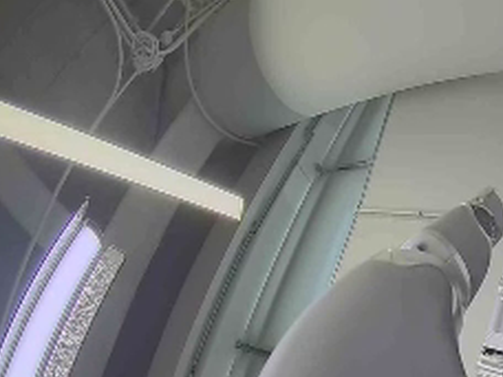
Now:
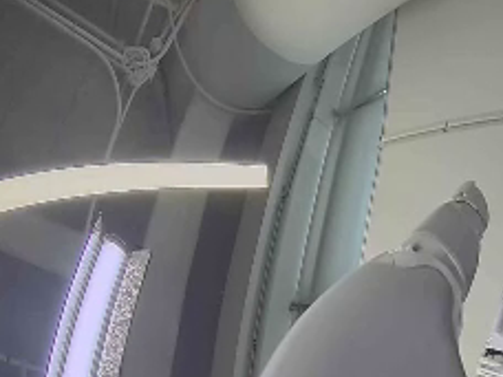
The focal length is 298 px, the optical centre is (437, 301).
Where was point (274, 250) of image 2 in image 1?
[232, 283]
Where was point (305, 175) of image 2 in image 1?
[276, 219]
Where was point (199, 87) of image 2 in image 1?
[196, 95]
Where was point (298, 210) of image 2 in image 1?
[263, 251]
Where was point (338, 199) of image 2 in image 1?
[304, 253]
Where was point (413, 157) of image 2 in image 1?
[383, 235]
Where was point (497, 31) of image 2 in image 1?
[480, 139]
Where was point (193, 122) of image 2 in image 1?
[182, 127]
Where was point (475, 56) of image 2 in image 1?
[456, 156]
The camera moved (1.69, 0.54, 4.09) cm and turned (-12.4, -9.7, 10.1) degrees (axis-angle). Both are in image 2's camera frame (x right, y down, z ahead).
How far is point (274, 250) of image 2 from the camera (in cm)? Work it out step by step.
Match in image 1: (232, 283)
Lens distortion: too large to triangulate
Depth ≈ 172.0 cm
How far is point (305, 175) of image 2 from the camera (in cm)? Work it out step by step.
Match in image 1: (276, 219)
Lens distortion: too large to triangulate
Depth ≈ 179.7 cm
